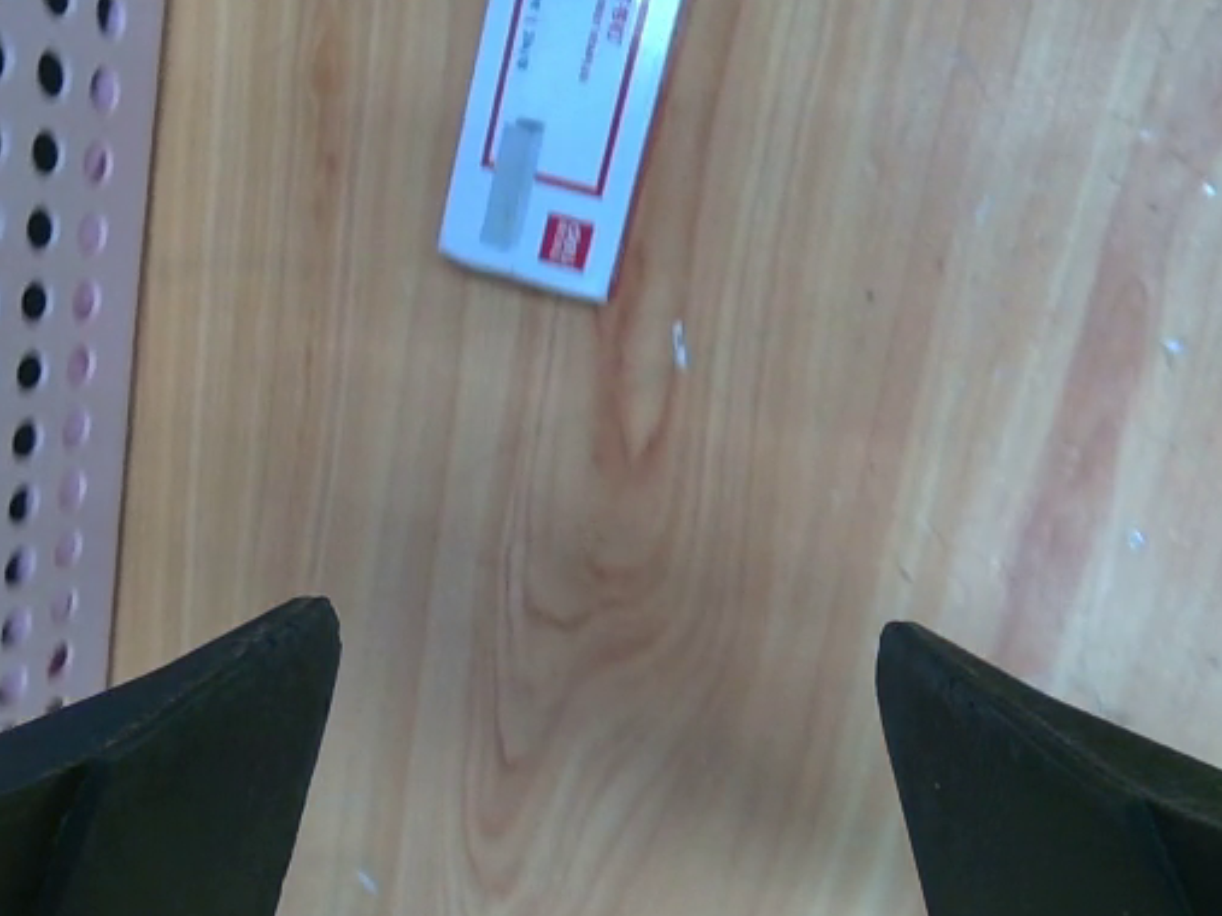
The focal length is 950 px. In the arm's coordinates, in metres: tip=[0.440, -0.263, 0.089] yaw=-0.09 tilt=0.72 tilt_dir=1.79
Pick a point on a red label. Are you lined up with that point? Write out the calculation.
Red label: at (567, 239)
Where the gripper would land if it went straight down: (683, 538)
Gap right in the picture ≈ -0.023 m
Gap up in the picture ≈ 0.064 m
Picture right, in the arm's axes = (cos(yaw), sin(yaw)) = (cos(-0.09), sin(-0.09)) = (0.996, -0.090)
Picture up, in the arm's axes = (-sin(yaw), cos(yaw)) = (0.090, 0.996)
Move = gap right × picture right + gap up × picture up = -0.023 × (0.996, -0.090) + 0.064 × (0.090, 0.996) = (-0.017, 0.066) m
Goal = tip + move = (0.440, -0.263) + (-0.017, 0.066) = (0.423, -0.197) m
Length of the move = √((-0.017)² + 0.066²) = 0.068 m
Lined up (within 0.02 m)? 0.068 ≥ 0.02, so no
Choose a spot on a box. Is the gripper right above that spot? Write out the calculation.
Box: at (582, 15)
Where the gripper would land if it went straight down: (683, 538)
Gap right in the picture ≈ -0.021 m
Gap up in the picture ≈ 0.107 m
Picture right, in the arm's axes = (cos(yaw), sin(yaw)) = (cos(-0.09), sin(-0.09)) = (0.996, -0.090)
Picture up, in the arm's axes = (-sin(yaw), cos(yaw)) = (0.090, 0.996)
Move = gap right × picture right + gap up × picture up = -0.021 × (0.996, -0.090) + 0.107 × (0.090, 0.996) = (-0.011, 0.108) m
Goal = tip + move = (0.440, -0.263) + (-0.011, 0.108) = (0.429, -0.155) m
Length of the move = √((-0.011)² + 0.108²) = 0.109 m
Lined up (within 0.02 m)? 0.109 ≥ 0.02, so no
